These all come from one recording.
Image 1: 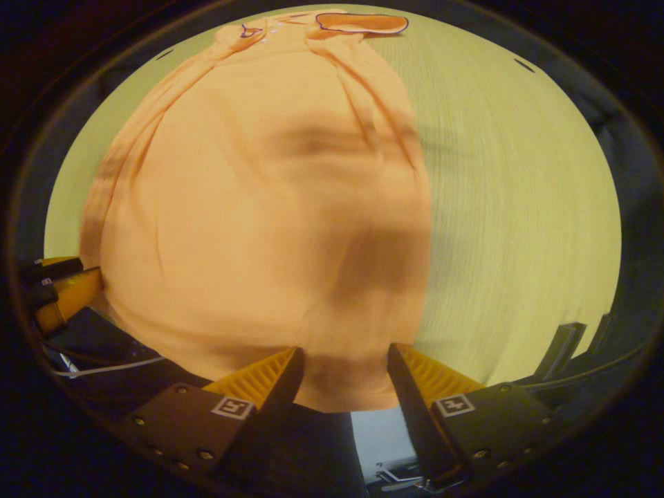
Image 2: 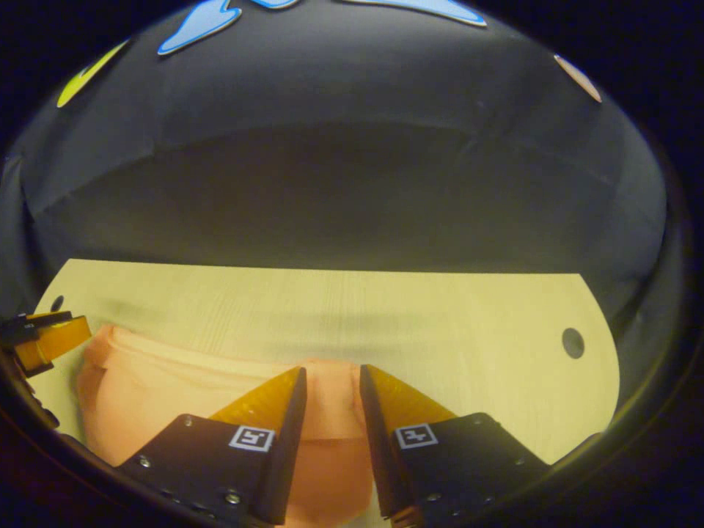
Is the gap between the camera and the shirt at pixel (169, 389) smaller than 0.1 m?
no
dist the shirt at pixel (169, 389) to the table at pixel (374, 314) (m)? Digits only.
0.289
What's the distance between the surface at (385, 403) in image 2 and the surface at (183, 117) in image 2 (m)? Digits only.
0.357
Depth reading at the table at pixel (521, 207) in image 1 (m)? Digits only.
0.122
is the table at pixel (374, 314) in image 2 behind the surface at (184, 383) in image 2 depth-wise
yes
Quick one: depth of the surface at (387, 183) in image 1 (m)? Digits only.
0.128
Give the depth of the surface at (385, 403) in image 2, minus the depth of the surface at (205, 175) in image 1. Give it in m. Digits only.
-0.035
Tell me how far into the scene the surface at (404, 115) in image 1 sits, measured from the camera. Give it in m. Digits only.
0.125
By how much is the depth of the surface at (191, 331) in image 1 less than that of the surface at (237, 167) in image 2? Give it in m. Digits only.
0.090
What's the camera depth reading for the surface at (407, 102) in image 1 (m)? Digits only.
0.126
